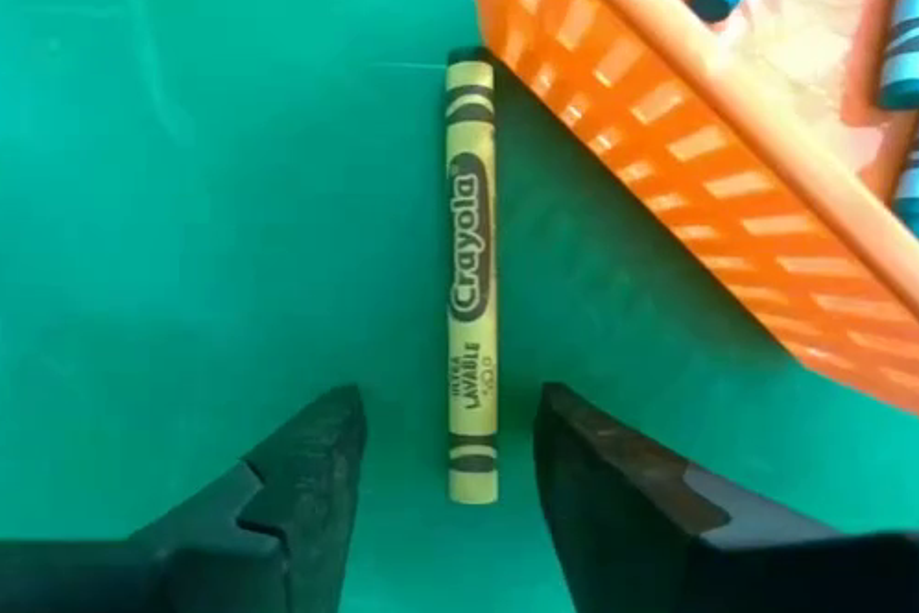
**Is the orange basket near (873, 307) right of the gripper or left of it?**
right

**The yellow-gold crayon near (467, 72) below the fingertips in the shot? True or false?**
false

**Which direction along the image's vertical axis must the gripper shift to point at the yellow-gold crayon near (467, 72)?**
up

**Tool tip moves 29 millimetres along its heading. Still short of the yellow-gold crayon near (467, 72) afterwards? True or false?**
false

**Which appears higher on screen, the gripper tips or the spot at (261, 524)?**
the gripper tips

